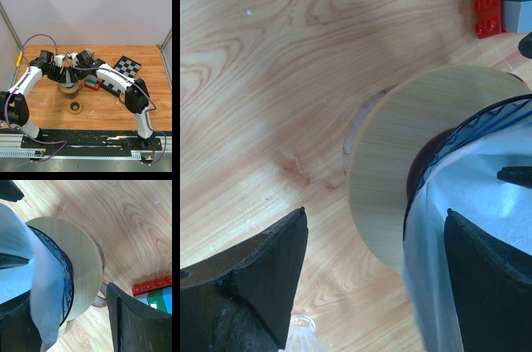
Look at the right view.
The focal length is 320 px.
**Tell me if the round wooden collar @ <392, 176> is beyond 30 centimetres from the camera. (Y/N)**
N.

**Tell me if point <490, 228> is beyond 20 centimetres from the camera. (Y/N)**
N.

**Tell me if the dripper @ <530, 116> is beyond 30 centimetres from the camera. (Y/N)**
N.

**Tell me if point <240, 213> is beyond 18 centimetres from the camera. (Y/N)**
Y.

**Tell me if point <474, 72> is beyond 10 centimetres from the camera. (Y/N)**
Y.

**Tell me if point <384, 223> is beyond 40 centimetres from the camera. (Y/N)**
N.

